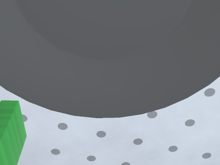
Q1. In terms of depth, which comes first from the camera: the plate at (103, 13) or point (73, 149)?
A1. plate at (103, 13)

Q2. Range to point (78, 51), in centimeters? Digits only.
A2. 23.3

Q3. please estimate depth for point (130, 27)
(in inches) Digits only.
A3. 8.7

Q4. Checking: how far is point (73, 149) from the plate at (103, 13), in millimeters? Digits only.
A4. 181

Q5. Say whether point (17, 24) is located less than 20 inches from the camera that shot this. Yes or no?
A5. Yes

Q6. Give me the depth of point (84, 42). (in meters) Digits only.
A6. 0.228

